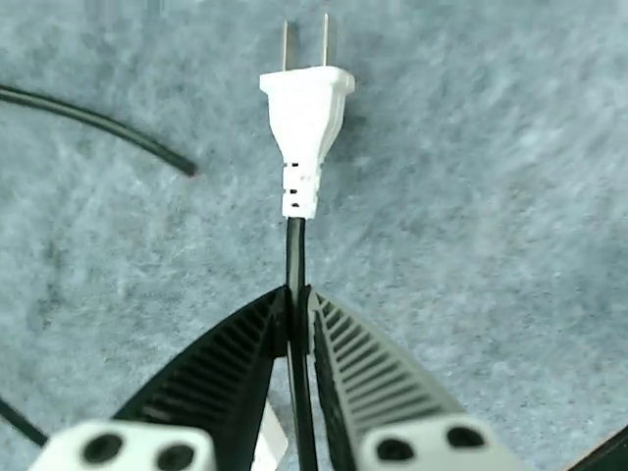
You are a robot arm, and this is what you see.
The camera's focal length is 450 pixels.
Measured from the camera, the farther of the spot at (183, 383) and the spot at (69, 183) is the spot at (69, 183).
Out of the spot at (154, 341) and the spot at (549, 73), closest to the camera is the spot at (549, 73).
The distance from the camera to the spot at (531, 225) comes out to 5.8 inches.
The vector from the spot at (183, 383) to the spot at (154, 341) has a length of 3.6 inches.
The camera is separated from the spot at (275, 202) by 5.7 inches.
